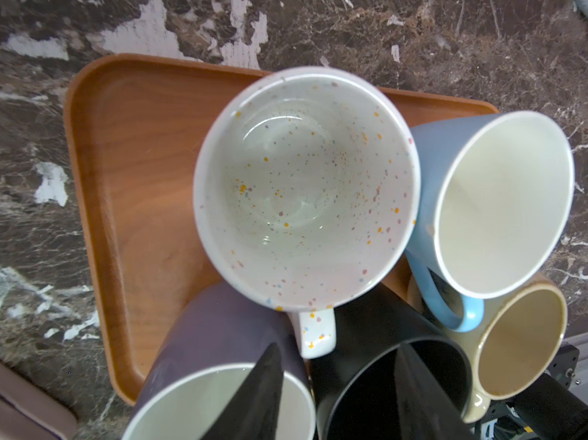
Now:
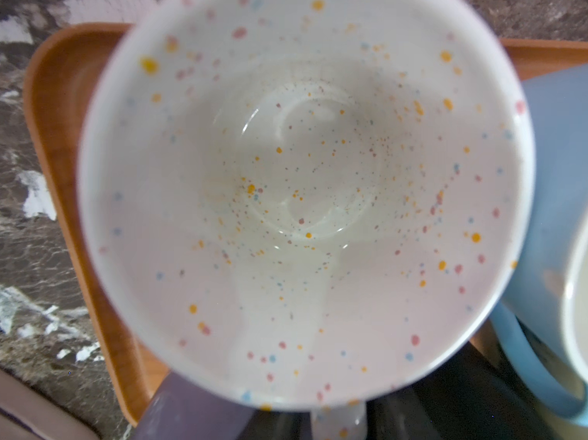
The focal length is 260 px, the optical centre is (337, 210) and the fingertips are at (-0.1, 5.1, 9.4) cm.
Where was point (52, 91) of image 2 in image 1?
[85, 100]
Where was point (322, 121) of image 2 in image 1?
[298, 139]
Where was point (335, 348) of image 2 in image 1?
[316, 282]
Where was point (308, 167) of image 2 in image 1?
[287, 173]
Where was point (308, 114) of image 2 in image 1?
[288, 134]
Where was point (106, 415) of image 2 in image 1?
[85, 394]
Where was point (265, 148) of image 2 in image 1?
[255, 158]
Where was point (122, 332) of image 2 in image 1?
[117, 308]
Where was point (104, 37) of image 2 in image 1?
[137, 64]
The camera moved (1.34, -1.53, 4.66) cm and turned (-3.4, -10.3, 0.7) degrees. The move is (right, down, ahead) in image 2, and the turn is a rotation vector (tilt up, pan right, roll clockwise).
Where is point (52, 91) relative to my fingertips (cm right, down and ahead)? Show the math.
Same point in image 1: (85, 100)
Lens distortion: small
With the camera's turn undone = (85, 100) rotated by (3.4, 10.3, -0.7) degrees = (157, 101)
Disparity in x = 157 − 52 = 105 px
Pixels from centre = 157 − 337 = -180 px
Depth = (focal length × move right − pixels from centre × move ahead) ÷ disparity = (260 × 1.34 − (-180) × 4.66) ÷ 105 = (348.4 − (-838.8)) ÷ 105 = 1187.2 ÷ 105 = 11.3 cm
Right of the camera ≈ -12.4 cm
Down from the camera ≈ -4.9 cm
Offset = (right, down, depth) − fingertips = (-12.4, -4.9, 11.3) − (-0.1, 5.1, 9.4) = (-12.3, -10.0, 1.9) cm
Between the fingers? no
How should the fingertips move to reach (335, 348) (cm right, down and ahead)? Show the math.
Same point in image 1: (316, 282)
Lens distortion: small
With the camera's turn undone = (316, 282) rotated by (3.4, 10.3, -0.7) degrees = (364, 266)
Disparity in y = 266 − 348 = -82 px
Pixels from centre = 266 − 210 = 56 px
Depth = (focal length × move down − pixels from centre × move ahead) ÷ disparity = (260 × (-1.53) − 56 × 4.66) ÷ (-82) = (-397.8 − 260.96) ÷ (-82) = -658.76 ÷ (-82) = 8.0 cm
Right of the camera ≈ 0.0 cm
Down from the camera ≈ 4.0 cm
Offset = (right, down, depth) − fingertips = (0.0, 4.0, 8.0) − (-0.1, 5.1, 9.4) = (0.1, -1.1, -1.4) cm
Between the fingers? maybe
